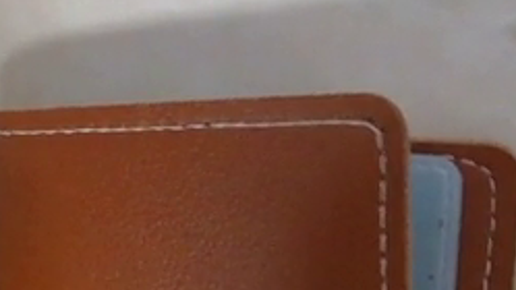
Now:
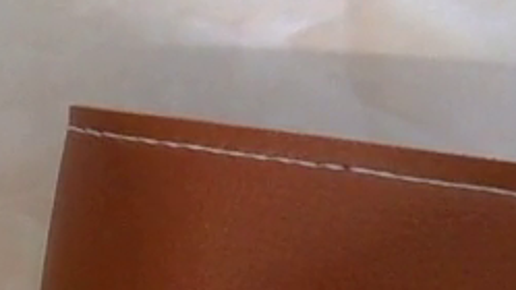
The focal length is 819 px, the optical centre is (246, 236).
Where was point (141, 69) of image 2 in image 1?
[343, 37]
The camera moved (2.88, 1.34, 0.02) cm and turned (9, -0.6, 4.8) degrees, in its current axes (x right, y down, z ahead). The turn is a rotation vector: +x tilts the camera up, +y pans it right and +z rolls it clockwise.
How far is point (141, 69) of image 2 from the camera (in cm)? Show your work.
Same point in image 1: (343, 37)
Lens distortion: small
Corrected for the turn = (343, 37) rotated by (-9, 0.6, -4.8) degrees = (338, 161)
Parallax in x = 338 - 141 = 197 px
Pixels from centre = 338 - 246 = 92 px
Depth = (focal length * move right - pixels from centre * move ahead) / parallax = (819 * 2.88 - 92 * 0.02) / 197 = (2358.72 - 1.84) / 197 = 2356.88 / 197 = 12.0 cm
